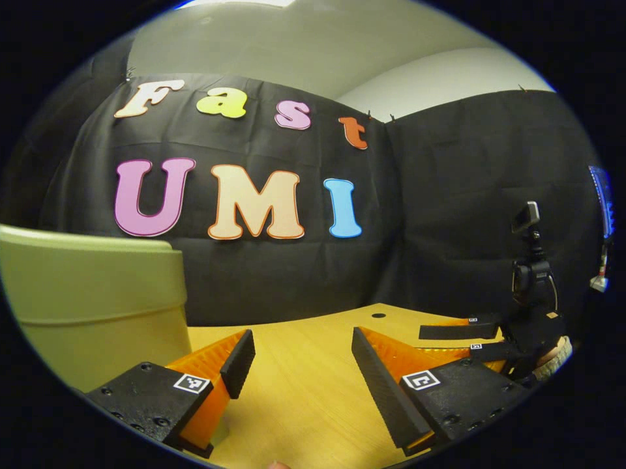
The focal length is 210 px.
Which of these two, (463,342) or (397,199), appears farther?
(397,199)

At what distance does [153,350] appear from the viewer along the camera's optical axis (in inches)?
3.31

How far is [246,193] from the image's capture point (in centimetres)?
65.5

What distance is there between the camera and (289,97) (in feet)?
2.731

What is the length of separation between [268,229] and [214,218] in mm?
181

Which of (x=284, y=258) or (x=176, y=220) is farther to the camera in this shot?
(x=284, y=258)

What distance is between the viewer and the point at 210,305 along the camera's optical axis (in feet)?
1.839

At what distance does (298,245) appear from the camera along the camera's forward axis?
723 mm

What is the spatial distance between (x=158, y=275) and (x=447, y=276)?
96.8 cm

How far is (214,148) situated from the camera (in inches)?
24.25

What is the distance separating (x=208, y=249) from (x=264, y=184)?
31.7cm

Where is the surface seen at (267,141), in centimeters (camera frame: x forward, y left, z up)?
(73.1, 17.5, 41.6)

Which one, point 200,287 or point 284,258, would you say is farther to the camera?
point 284,258

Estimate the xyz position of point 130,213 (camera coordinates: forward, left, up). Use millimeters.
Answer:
(447, 549, 76)

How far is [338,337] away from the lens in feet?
1.724

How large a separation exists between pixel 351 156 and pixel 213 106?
2.264 ft

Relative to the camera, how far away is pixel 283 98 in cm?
81.5
